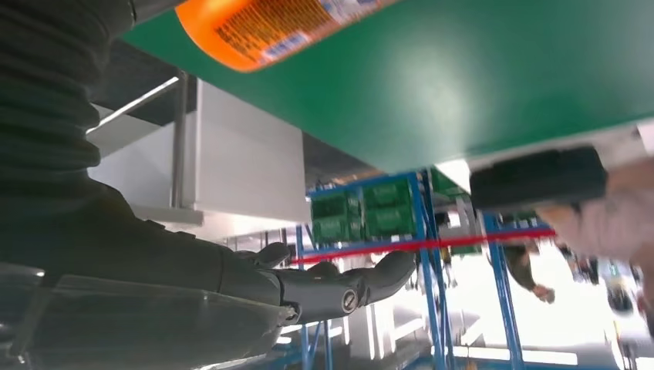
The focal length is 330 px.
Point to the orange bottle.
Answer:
[271, 26]

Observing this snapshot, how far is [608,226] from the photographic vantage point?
3.358 feet

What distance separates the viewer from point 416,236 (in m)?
2.38
